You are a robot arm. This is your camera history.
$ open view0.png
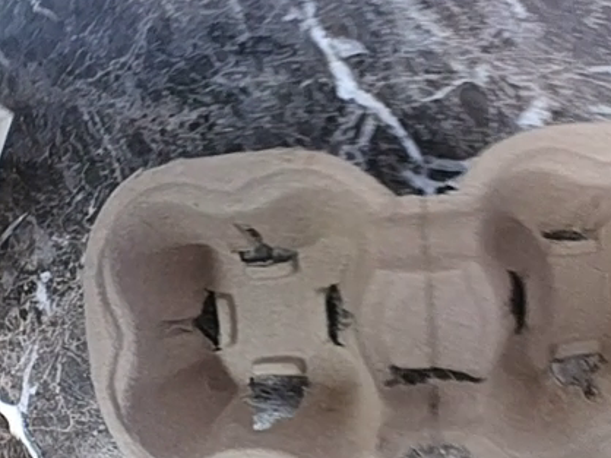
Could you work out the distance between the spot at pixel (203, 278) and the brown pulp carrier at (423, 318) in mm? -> 87 mm
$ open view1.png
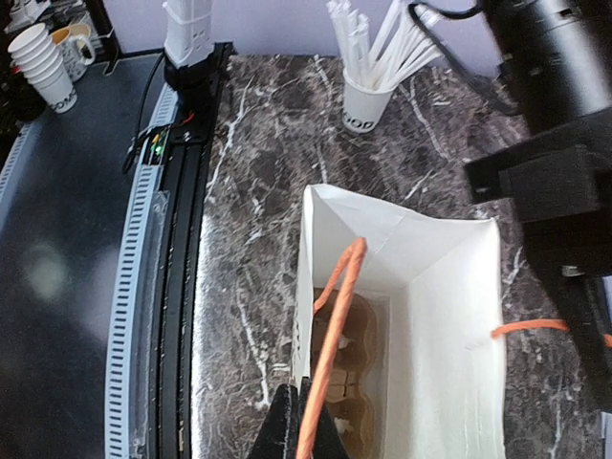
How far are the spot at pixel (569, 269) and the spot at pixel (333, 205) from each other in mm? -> 114 mm
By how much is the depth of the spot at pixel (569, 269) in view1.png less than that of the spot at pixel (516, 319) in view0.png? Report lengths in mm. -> 82 mm
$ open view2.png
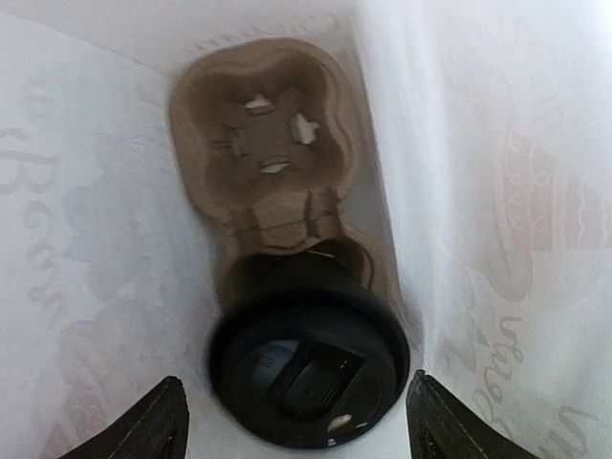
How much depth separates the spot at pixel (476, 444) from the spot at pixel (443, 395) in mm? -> 22 mm
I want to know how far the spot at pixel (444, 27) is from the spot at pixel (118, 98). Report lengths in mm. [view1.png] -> 746 mm
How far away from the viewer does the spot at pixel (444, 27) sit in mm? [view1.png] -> 609 mm
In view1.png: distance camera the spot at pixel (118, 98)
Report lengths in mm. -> 583 mm
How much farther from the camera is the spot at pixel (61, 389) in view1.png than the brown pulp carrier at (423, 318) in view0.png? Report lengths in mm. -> 225 mm
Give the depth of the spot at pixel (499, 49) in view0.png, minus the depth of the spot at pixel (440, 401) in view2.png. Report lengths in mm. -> 95 mm
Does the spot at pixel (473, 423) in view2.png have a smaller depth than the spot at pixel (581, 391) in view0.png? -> yep
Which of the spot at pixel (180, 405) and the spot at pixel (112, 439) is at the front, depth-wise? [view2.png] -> the spot at pixel (112, 439)
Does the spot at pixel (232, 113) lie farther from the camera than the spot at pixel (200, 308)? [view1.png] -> yep
